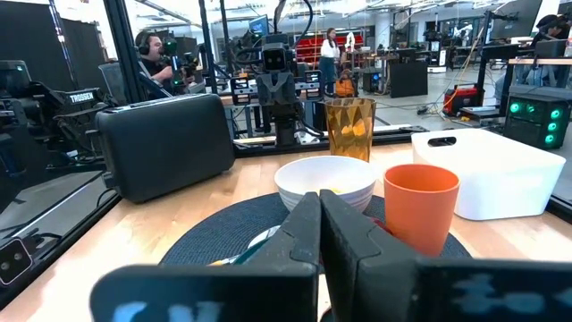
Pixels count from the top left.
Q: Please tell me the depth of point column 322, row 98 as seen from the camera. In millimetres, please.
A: Approximately 609 mm.
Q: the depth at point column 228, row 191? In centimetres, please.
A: It's 57.7 cm away.
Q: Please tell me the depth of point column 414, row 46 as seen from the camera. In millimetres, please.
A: 4969 mm or so.
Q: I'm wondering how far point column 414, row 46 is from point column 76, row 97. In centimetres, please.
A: Looks like 539.0 cm.
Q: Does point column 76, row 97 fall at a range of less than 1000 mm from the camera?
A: Yes.
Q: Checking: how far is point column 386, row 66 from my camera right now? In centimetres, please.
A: Point column 386, row 66 sits about 522.9 cm away.
